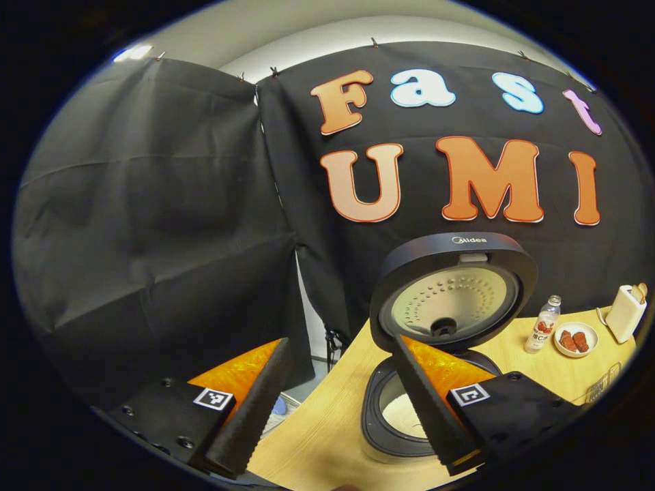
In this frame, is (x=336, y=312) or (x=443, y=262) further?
(x=336, y=312)

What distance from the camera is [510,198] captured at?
0.48 meters

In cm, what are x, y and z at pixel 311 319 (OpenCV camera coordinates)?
(-9.4, 47.7, 117.1)

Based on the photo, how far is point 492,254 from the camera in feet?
0.56

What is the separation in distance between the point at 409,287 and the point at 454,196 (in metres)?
0.52

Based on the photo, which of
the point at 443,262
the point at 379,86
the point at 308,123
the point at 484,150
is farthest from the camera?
the point at 308,123

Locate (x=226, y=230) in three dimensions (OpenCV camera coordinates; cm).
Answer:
(-35.1, -5.8, 69.7)

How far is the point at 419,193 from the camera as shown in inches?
25.68

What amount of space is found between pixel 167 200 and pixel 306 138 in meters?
0.65

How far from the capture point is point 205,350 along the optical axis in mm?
549

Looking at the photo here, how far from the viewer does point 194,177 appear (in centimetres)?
57.8

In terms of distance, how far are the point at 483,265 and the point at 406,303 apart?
111mm

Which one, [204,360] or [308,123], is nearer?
[204,360]

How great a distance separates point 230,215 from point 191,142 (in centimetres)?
33.9

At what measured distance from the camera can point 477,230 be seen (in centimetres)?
57.6

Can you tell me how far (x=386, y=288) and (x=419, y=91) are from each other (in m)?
0.80

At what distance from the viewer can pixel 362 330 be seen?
680mm

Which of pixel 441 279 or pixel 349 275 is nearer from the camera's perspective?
pixel 441 279

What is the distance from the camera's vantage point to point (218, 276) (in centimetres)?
63.4

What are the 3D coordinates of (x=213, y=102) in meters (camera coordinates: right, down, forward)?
(-0.484, -0.677, 0.629)

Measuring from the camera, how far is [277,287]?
933mm

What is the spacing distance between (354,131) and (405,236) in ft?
1.61

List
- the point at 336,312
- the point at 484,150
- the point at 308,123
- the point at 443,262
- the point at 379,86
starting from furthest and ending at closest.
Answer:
the point at 336,312, the point at 308,123, the point at 379,86, the point at 484,150, the point at 443,262
